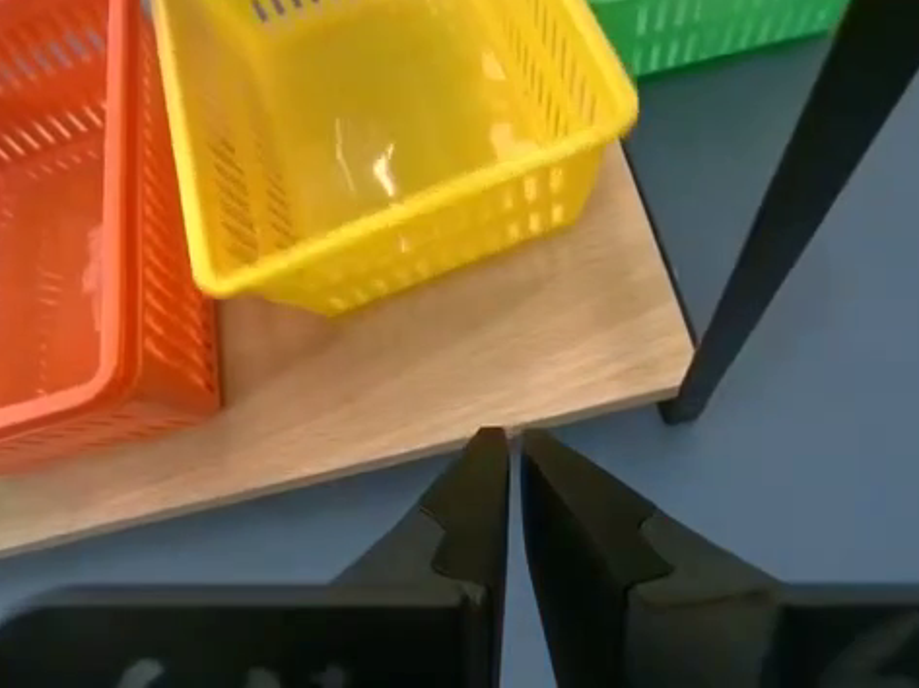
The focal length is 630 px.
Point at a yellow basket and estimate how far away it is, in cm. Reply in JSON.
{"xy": [397, 115], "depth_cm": 22.8}
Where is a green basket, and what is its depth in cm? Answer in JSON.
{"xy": [673, 28], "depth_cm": 22.9}
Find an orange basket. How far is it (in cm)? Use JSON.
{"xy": [26, 337], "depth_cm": 22.3}
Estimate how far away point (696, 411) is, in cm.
19.8
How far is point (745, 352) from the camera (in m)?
0.22
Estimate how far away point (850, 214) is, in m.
0.22
